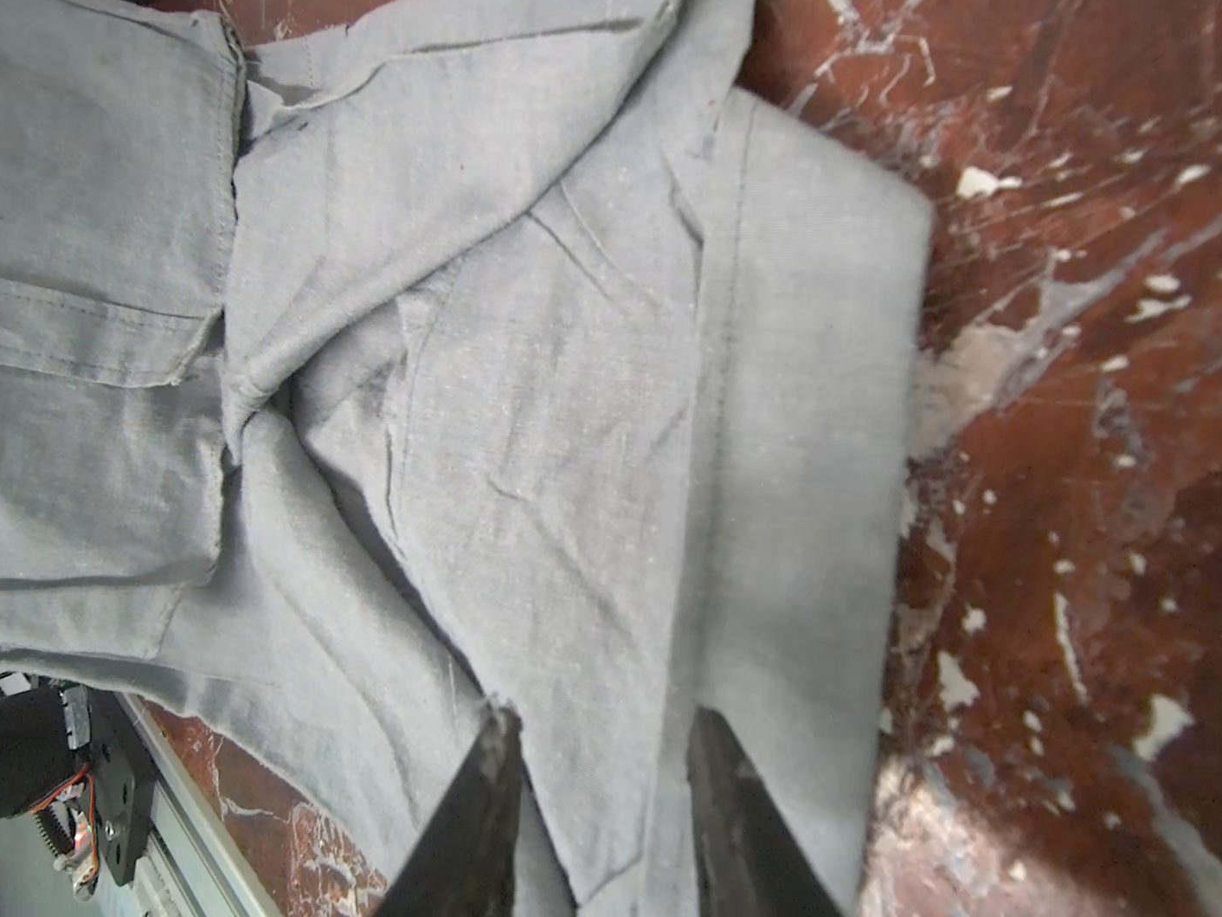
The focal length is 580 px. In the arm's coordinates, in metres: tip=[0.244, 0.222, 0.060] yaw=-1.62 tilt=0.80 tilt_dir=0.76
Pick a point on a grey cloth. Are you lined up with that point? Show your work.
Grey cloth: pixel (541, 399)
Where the gripper would land, going straight down: (674, 678)
Gap right in the image ≈ -0.044 m
Gap up in the image ≈ 0.054 m
Image right, in the arm's axes = (cos(yaw), sin(yaw)) = (cos(-1.62), sin(-1.62)) = (-0.049, -0.999)
Image up, in the arm's axes = (-sin(yaw), cos(yaw)) = (0.999, -0.049)
Move = gap right · image right + gap up · image up = -0.044 · (-0.049, -0.999) + 0.054 · (0.999, -0.049) = (0.056, 0.041) m
Target = tip + move = (0.244, 0.222) + (0.056, 0.041) = (0.300, 0.263) m
Distance to move = √(0.056² + 0.041²) = 0.069 m
Lined up (within 0.02 m)? 0.069 ≥ 0.02, so no
